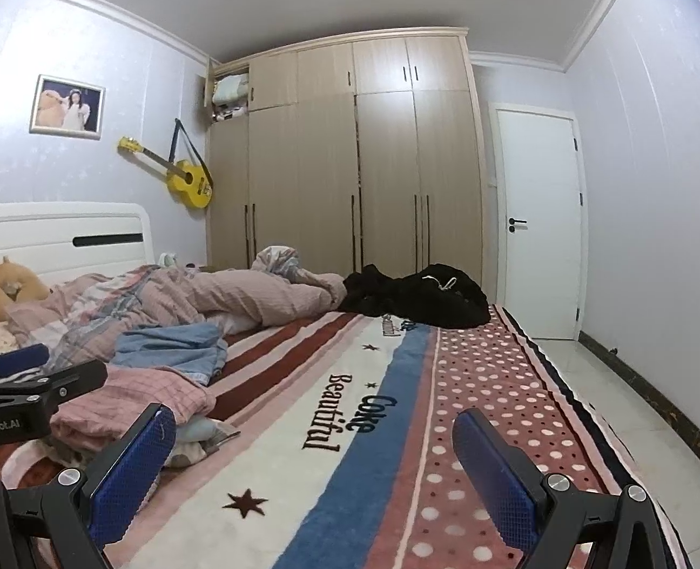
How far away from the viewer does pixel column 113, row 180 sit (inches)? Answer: Roughly 62.6in.
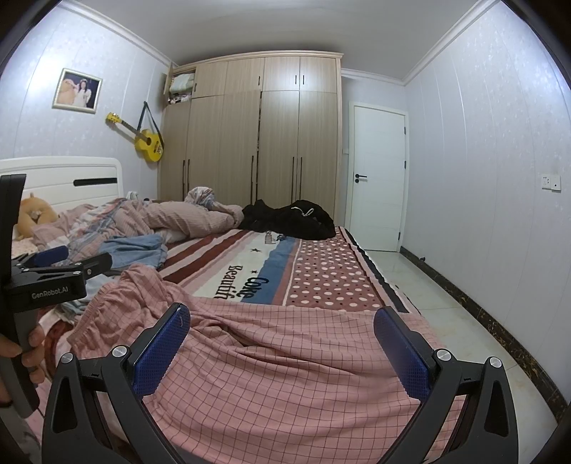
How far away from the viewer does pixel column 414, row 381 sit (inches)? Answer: Roughly 2.4in.
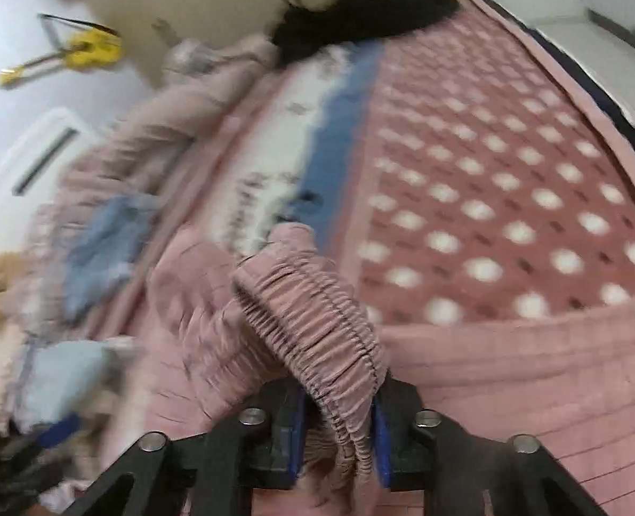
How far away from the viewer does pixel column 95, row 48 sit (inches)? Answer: Roughly 58.4in.
